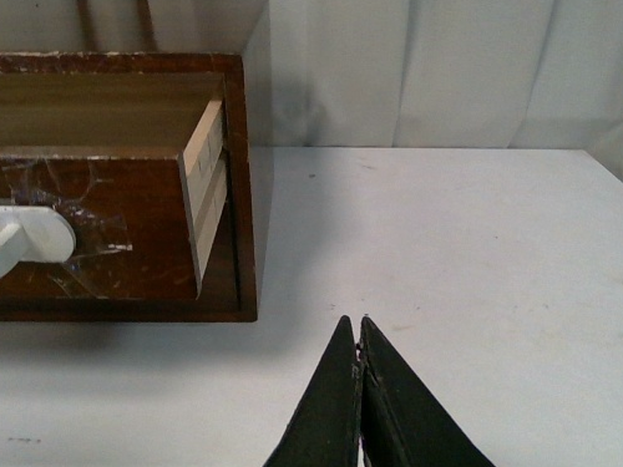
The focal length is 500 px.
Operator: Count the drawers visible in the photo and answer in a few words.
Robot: One drawer
Operator: Estimate the distance that separates the pale curtain at pixel (439, 24) and the surface at (317, 391). Answer in a sentence.
Robot: The pale curtain at pixel (439, 24) and the surface at (317, 391) sit about 57.9 centimeters from each other.
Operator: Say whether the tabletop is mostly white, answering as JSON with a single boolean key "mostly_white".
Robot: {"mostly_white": true}
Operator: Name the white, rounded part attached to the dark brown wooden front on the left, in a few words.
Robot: A drawer handle
